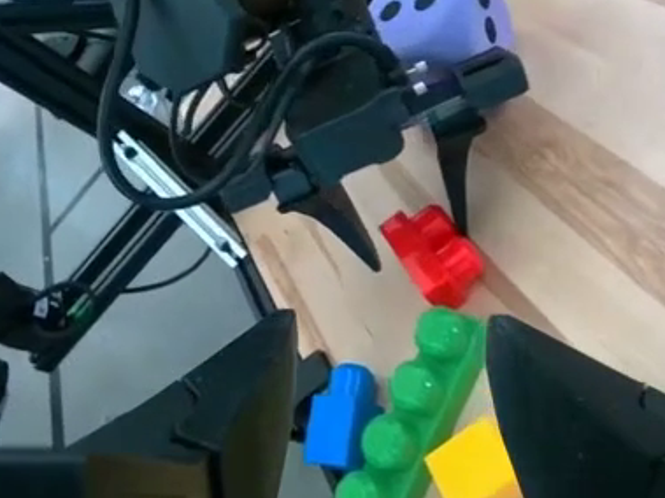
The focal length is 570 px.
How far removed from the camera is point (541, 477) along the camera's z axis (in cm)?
8.3

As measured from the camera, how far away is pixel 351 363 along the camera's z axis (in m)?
0.34

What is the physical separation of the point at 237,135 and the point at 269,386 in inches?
19.20

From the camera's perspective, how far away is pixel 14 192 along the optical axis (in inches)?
143.93

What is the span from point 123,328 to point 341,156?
213.3 centimetres

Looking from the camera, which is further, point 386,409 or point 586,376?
point 386,409

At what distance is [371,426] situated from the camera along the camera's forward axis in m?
0.30

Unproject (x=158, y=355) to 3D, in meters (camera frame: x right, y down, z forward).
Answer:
(-0.604, 0.369, 1.997)

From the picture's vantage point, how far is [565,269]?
308mm

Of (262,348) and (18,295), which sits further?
(18,295)

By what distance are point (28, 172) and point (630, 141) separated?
396.8cm

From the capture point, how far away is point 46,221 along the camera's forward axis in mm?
3113

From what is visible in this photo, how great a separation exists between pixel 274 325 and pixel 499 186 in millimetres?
288

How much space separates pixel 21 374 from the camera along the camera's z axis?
2.61m

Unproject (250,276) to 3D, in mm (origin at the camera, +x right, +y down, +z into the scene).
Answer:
(-68, 22, 476)

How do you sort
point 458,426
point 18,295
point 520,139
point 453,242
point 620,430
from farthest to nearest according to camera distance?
point 18,295, point 520,139, point 453,242, point 458,426, point 620,430

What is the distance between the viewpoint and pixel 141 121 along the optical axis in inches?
19.68

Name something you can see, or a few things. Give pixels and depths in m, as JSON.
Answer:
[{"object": "purple die", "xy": [441, 7], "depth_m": 0.320}, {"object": "blue brick", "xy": [339, 416], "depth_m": 0.323}, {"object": "green brick", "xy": [413, 402], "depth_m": 0.295}, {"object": "yellow brick", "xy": [469, 467], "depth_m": 0.267}]
